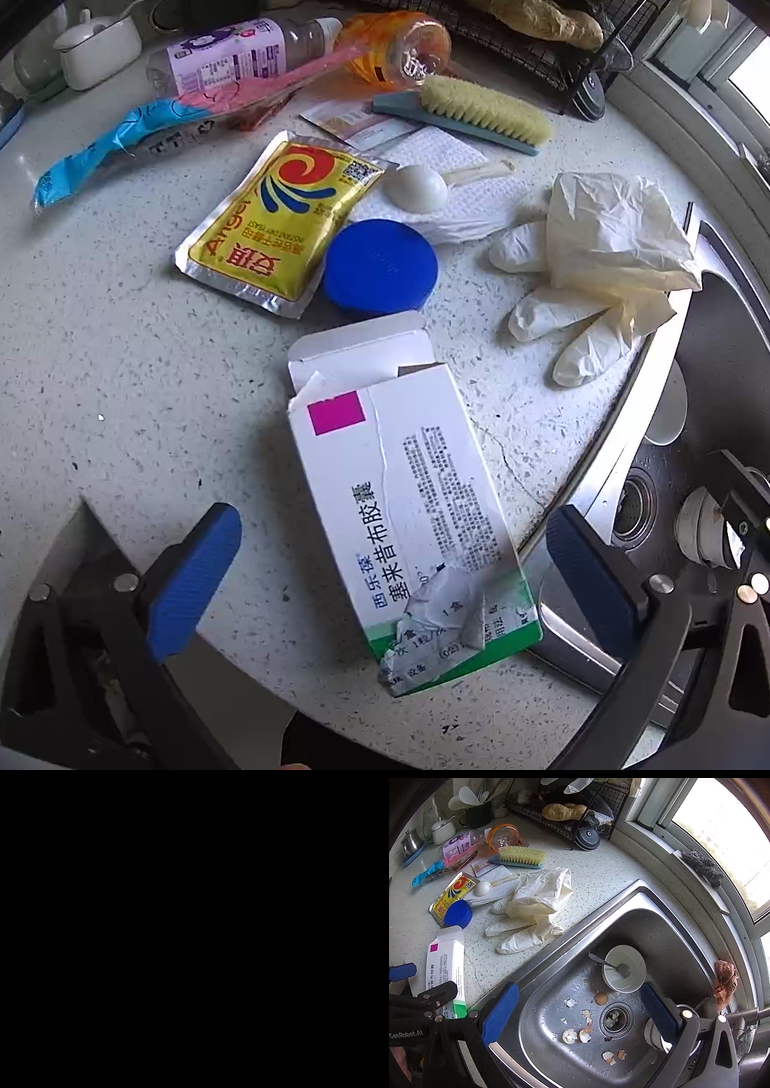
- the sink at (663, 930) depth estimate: 284 mm
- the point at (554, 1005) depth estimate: 325 mm
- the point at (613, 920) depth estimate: 229 mm
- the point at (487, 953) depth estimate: 159 mm
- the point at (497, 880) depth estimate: 197 mm
